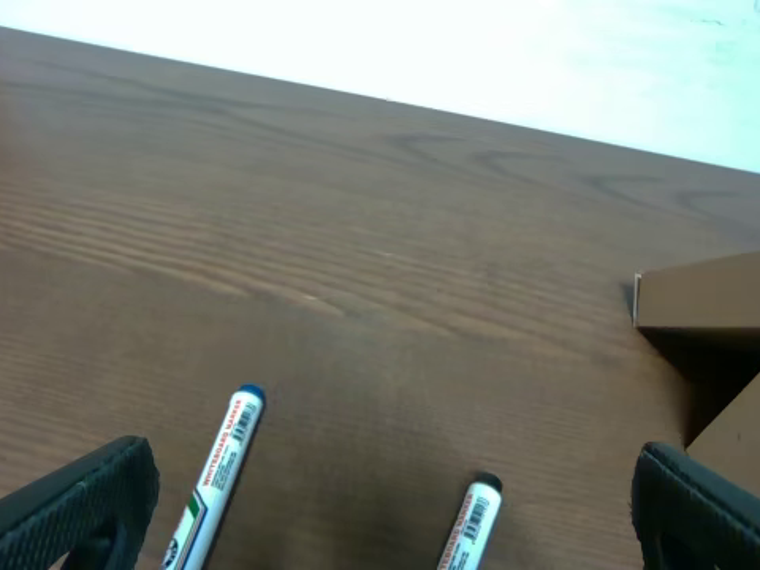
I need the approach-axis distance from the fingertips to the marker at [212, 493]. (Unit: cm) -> Something like 8.5 centimeters.
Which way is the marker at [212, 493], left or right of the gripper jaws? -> It's left for the marker at [212, 493].
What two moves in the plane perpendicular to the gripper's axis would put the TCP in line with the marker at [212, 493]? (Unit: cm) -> Shift 7.5 centimeters to the left and 10.2 centimeters down.
